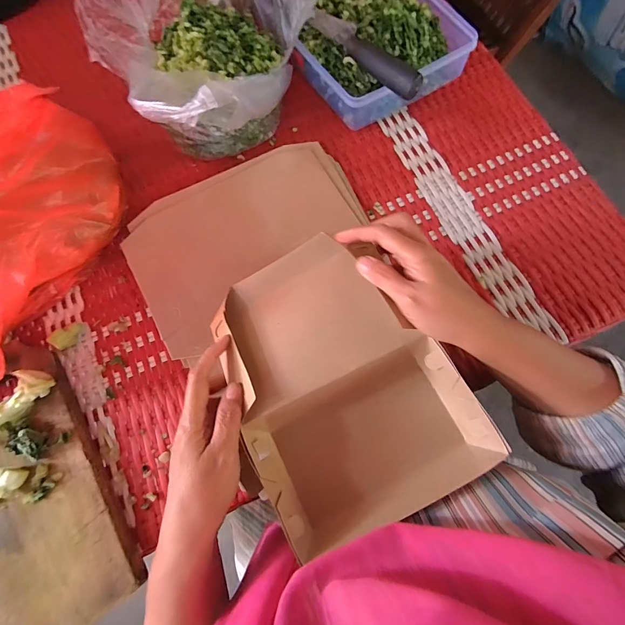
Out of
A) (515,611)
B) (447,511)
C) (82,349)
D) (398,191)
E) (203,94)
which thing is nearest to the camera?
(515,611)

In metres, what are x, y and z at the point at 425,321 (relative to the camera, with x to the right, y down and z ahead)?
(0.089, 0.007, 0.276)

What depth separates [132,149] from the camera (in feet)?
1.563

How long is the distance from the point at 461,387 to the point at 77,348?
0.399 meters

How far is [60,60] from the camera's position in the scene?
0.525 meters

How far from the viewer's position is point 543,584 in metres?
0.188

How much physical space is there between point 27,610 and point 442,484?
37.1 centimetres

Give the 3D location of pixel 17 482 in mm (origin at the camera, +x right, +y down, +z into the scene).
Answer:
(-271, 157, 321)

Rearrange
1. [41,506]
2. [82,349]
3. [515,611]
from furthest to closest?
[82,349] > [41,506] > [515,611]

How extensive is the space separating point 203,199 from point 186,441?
28.8 centimetres

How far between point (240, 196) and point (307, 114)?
0.499 ft

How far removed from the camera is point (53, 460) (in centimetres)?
33.7

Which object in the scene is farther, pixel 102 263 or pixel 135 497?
pixel 102 263

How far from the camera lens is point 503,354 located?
28.0 cm

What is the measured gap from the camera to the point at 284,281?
340 mm

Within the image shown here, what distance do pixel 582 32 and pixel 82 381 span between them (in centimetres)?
189.8

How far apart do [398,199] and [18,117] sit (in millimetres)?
392

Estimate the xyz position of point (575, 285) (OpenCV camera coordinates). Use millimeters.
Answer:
(291, -30, 386)

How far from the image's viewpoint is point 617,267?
0.390 m

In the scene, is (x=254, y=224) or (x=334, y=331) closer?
(x=334, y=331)

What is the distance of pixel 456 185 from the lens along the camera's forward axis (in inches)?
16.99

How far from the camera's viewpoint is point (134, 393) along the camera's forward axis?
373 mm

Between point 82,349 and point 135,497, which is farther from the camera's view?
point 82,349
